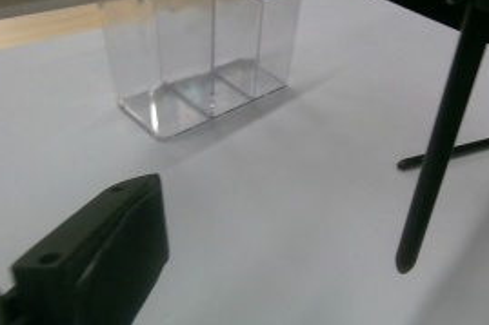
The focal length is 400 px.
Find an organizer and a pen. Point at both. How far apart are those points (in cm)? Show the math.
Organizer: pixel (200, 8), depth ≈ 22.5 cm
Pen: pixel (411, 162), depth ≈ 27.9 cm
Gap across the image ≈ 16.2 cm
Depth gap = 27.9 - 22.5 = 5.4 cm
Straight-line distance = sqrt(gap across the image^2 + depth gap^2) = sqrt(16.2^2 + 5.4^2) = 17.1 cm
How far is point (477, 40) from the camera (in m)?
0.10
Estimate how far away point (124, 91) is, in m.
0.27
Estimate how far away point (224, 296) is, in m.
0.19
